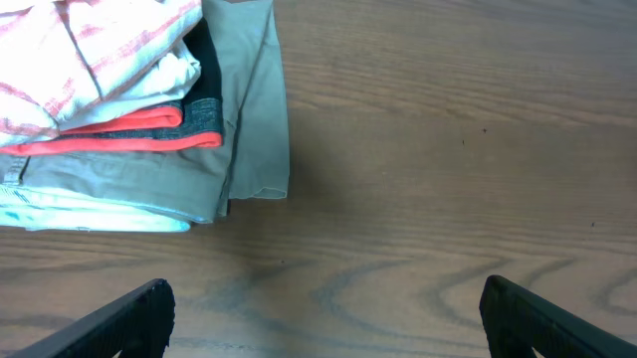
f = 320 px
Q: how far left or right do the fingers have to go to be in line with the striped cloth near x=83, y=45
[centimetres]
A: left 15.1 cm
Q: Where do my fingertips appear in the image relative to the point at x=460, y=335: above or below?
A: above
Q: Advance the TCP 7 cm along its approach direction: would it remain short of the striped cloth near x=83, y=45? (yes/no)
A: yes
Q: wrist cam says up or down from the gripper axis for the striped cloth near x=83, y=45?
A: up
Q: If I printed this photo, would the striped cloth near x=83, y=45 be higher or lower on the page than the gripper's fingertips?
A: higher
